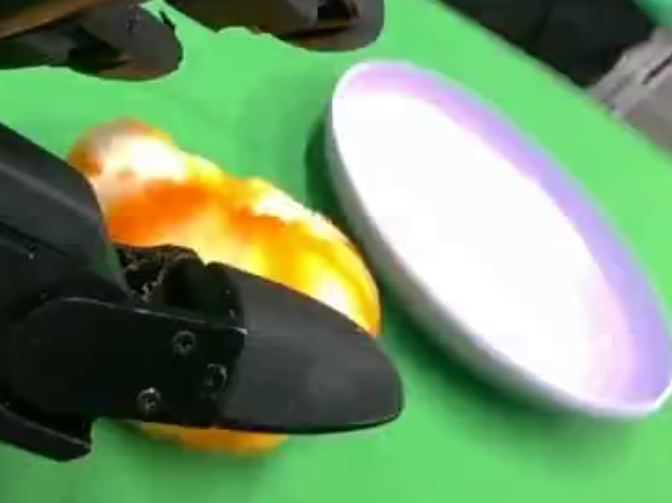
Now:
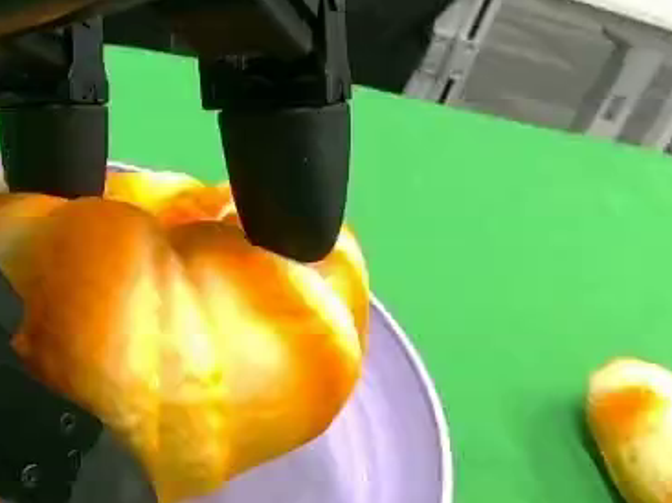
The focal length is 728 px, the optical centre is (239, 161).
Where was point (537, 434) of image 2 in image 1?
out of view
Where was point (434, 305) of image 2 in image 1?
hidden
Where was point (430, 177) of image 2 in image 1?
[633, 190]
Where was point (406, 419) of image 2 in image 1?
[642, 330]
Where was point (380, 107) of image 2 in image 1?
[600, 121]
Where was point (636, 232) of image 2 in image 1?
out of view
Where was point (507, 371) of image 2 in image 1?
out of view
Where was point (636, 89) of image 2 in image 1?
out of view
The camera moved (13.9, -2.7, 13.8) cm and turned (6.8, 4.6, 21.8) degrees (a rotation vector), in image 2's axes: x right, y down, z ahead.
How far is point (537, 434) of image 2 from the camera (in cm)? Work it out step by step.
Match in image 1: out of view, so can't triangulate
Depth ≈ 24.6 cm
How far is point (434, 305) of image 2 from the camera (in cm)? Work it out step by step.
Match in image 1: hidden, so can't triangulate
Depth ≈ 30.0 cm
